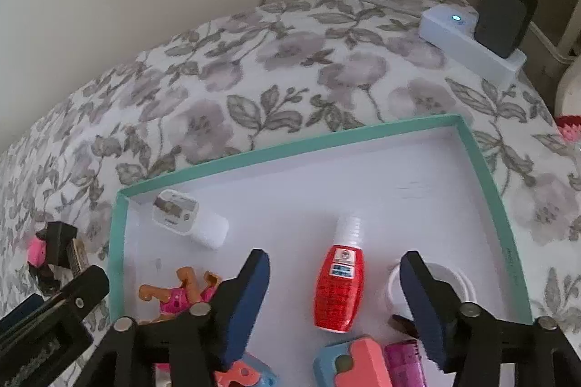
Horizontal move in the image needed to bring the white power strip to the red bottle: left.
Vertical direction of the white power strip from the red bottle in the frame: up
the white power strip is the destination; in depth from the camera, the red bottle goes farther
